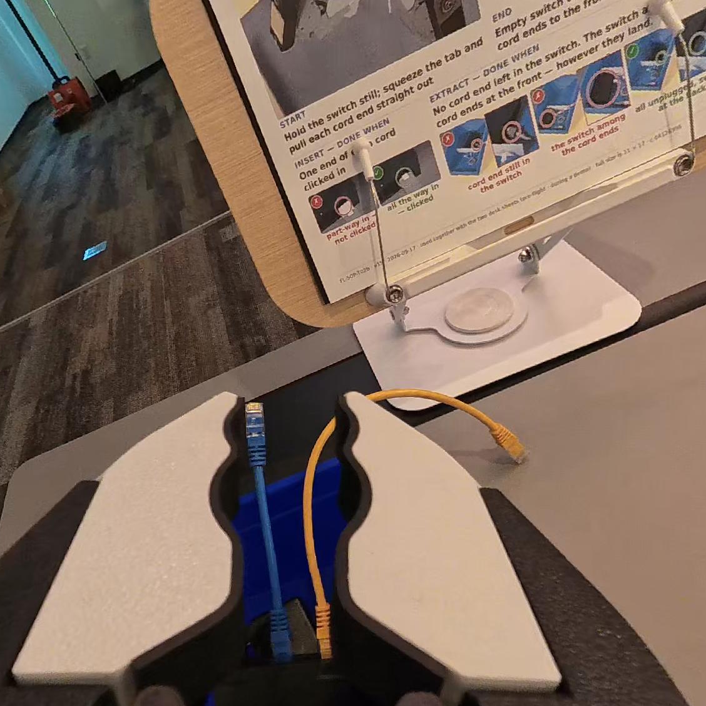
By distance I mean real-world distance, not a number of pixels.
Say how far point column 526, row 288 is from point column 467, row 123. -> It comes to 21.9 cm.
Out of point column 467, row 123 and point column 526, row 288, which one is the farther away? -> Point column 526, row 288 is farther.
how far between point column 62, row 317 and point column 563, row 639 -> The distance is about 292.9 cm.
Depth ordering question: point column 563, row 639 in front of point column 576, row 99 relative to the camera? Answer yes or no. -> Yes
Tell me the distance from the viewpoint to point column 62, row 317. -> The camera is 253.4 cm from point column 62, row 317.
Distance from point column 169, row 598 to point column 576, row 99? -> That's roughly 37.3 cm.
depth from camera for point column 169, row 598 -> Depth: 6.5 cm.
